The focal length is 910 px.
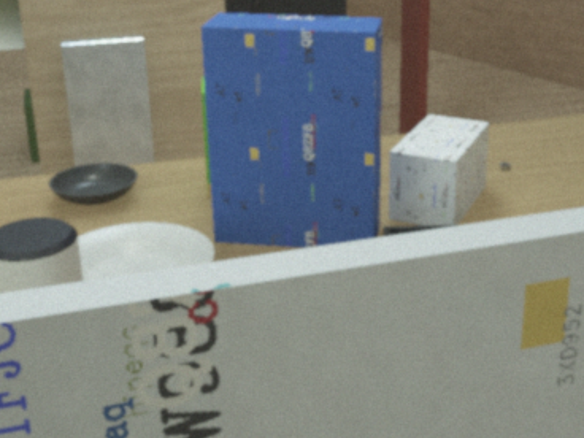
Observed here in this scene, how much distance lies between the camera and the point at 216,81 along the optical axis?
86.2cm

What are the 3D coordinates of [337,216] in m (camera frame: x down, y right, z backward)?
(-0.002, 0.044, -0.897)

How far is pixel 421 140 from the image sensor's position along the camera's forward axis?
0.966m

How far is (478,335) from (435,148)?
1.973 feet

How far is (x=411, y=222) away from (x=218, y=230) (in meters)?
0.203

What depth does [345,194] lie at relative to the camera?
886 millimetres

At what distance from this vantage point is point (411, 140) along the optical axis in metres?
0.967

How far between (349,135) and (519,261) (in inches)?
20.44

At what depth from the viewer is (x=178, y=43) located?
2.451 metres

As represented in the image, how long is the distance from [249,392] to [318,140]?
0.545 metres

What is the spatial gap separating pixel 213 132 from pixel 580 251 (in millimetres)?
571

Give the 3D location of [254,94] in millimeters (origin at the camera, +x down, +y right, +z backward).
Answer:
(-117, -35, -860)

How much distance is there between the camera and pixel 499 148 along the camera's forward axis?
3.798ft

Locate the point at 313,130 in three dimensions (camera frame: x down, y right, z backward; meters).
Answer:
(-0.083, 0.020, -0.864)

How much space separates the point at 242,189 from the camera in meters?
0.905

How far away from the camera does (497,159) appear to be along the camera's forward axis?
1.123m

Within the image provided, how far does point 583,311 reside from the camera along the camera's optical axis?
36.8 centimetres

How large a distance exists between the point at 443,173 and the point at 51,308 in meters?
0.657
